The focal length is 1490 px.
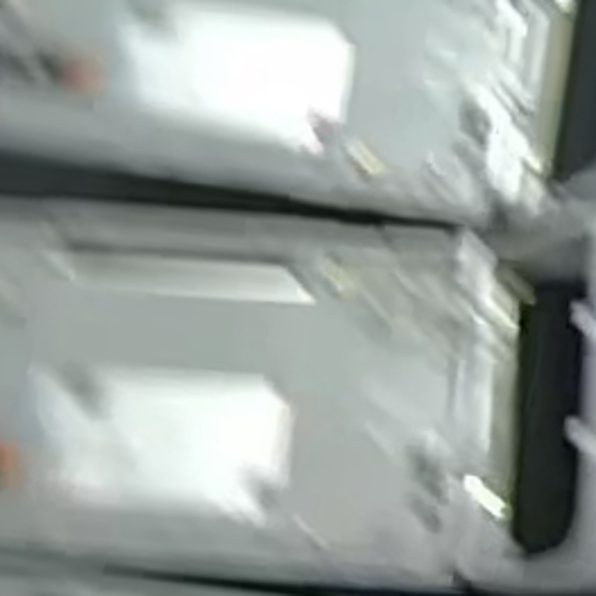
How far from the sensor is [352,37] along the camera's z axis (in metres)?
0.38

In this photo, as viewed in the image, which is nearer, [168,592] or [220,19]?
[168,592]

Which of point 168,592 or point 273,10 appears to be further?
point 273,10

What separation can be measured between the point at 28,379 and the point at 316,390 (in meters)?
0.07

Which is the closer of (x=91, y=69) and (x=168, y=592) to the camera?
(x=168, y=592)

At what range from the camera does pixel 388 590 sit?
0.34 m

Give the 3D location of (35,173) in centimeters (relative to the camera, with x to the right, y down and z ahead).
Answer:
(-6.4, -3.1, 37.3)

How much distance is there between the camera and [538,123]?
373 mm

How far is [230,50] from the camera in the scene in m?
0.38

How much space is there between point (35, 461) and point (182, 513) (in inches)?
1.46

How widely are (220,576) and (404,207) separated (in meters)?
0.10

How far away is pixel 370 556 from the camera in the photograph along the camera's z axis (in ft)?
1.14

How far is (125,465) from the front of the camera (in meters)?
0.35

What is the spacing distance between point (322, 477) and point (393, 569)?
0.03 m

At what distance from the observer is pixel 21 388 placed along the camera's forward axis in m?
0.36

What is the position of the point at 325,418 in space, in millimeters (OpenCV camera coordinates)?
(7, 29, 359)

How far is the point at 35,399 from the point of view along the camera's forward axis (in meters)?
0.36

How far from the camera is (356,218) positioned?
0.37 metres

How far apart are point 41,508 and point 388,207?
0.11 metres

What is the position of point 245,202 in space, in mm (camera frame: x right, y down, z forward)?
(-13, -23, 369)
